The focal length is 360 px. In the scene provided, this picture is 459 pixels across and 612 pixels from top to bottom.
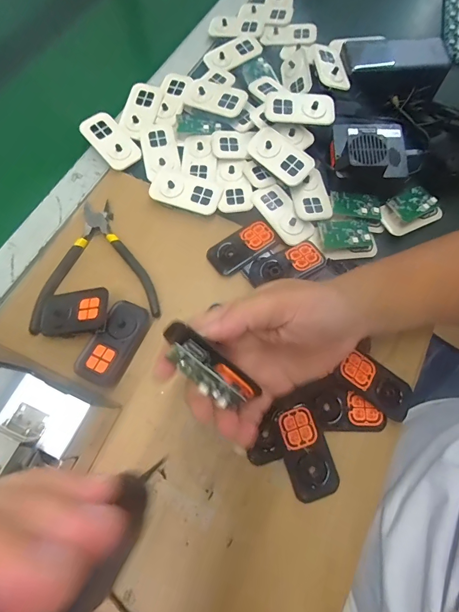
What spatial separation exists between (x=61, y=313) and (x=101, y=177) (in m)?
0.171

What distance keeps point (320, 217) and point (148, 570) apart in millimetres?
343

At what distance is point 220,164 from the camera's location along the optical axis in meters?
0.400

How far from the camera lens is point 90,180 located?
419 mm

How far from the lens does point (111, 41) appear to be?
970 mm

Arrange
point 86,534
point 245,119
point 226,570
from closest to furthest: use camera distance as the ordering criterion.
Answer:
point 86,534 < point 226,570 < point 245,119

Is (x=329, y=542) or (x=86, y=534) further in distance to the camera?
(x=329, y=542)

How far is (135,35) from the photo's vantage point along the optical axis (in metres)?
0.987

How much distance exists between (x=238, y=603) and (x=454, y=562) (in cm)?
16.6

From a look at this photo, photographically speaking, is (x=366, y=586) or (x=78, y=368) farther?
(x=366, y=586)

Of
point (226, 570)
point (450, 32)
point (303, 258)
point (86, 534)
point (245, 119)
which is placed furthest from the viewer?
point (450, 32)

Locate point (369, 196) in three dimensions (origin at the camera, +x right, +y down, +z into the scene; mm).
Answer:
(157, -124, 383)

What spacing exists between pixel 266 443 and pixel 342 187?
0.919 feet

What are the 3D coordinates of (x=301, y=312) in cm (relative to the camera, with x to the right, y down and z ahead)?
(4.7, 0.3, 23.0)

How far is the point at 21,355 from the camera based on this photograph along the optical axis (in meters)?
0.354

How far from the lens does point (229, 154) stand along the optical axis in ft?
1.317

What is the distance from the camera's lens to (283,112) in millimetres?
373

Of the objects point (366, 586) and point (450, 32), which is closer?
point (366, 586)

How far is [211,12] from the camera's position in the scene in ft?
2.850

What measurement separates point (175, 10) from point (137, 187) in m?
0.844

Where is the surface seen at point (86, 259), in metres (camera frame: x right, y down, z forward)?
(-0.145, -0.049, 0.372)

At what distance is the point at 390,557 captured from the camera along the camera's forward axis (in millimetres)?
326

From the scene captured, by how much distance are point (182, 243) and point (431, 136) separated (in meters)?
0.315
